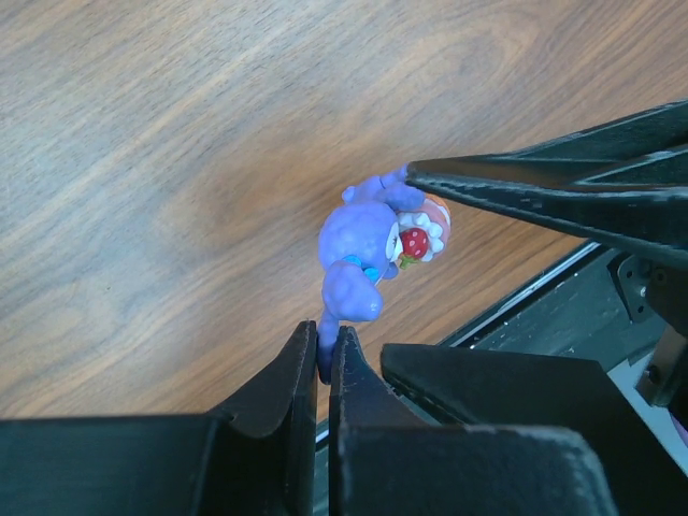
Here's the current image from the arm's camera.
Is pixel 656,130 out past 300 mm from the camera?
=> Nope
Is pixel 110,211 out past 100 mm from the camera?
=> Yep
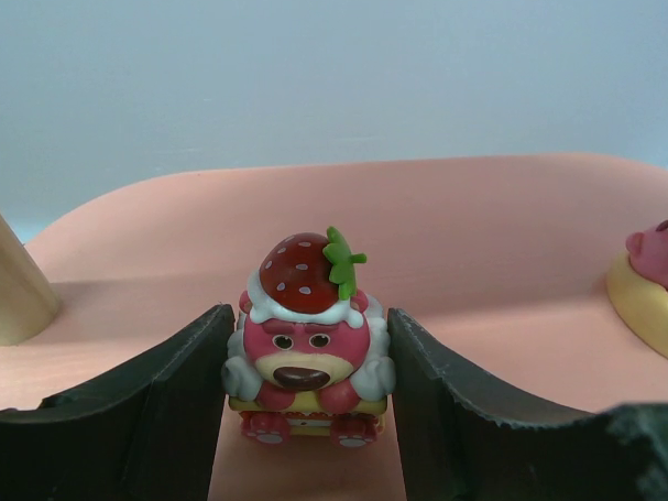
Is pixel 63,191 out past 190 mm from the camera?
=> Yep
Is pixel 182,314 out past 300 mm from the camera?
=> Nope
